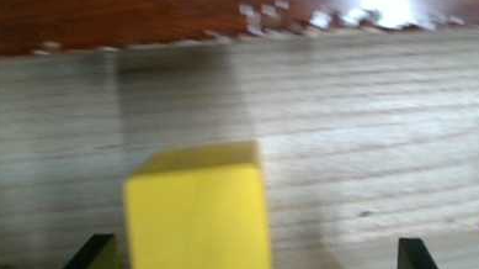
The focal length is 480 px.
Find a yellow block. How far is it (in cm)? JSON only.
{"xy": [196, 202], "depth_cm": 17.3}
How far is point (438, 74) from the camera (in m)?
0.227
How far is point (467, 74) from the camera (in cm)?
22.8
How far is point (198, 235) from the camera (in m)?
0.173
